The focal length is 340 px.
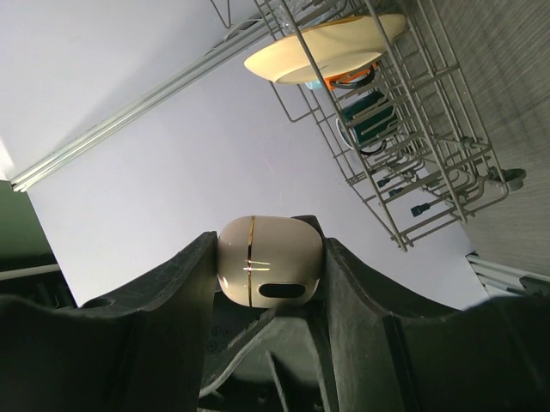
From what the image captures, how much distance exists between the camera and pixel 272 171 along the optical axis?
830mm

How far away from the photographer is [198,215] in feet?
2.809

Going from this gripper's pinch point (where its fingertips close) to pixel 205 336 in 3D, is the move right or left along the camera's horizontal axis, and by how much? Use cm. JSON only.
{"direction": "left", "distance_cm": 2.1}

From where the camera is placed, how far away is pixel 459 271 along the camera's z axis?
0.763m

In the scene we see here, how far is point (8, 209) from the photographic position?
166.1cm

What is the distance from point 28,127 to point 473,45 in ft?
2.836

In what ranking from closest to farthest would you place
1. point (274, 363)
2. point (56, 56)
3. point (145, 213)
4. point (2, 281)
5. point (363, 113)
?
point (274, 363) → point (363, 113) → point (56, 56) → point (145, 213) → point (2, 281)

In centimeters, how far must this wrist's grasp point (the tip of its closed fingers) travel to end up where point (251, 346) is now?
4.4

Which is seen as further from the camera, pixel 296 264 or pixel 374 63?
pixel 374 63

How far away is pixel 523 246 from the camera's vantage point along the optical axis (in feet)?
1.642

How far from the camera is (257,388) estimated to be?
0.176 metres

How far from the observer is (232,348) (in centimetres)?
15.9

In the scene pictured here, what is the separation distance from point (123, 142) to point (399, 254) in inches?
29.77

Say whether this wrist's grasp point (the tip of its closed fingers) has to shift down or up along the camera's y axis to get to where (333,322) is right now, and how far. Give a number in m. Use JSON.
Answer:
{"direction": "down", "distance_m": 0.021}

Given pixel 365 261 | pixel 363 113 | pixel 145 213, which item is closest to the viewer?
pixel 363 113

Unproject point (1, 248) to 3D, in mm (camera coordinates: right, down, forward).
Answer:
(-1558, 244, 1885)

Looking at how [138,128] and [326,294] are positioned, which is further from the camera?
[138,128]

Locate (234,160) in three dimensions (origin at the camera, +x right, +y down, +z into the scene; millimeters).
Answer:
(-106, -114, 845)

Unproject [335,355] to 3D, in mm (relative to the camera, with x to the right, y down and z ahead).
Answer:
(19, 48, 108)

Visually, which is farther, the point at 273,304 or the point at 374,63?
the point at 374,63

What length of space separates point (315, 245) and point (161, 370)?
0.076 m

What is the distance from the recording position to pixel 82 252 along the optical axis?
903mm

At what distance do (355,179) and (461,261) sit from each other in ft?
1.019

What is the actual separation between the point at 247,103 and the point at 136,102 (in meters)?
0.290

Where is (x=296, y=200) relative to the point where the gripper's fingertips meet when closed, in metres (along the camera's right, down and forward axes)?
(0.053, -0.030, 0.671)

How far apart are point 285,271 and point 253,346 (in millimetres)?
42

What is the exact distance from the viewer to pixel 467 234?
0.688 metres
